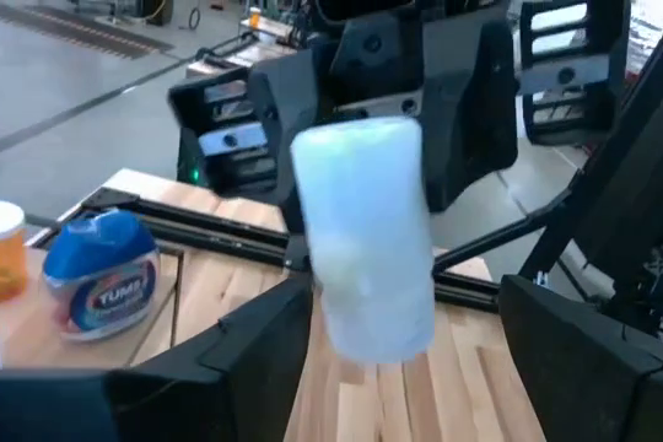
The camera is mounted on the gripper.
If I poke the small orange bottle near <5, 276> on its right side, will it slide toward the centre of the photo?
No

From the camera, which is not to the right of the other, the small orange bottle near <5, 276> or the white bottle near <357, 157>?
The small orange bottle

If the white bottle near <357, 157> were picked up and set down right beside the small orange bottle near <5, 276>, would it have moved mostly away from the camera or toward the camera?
Away from the camera

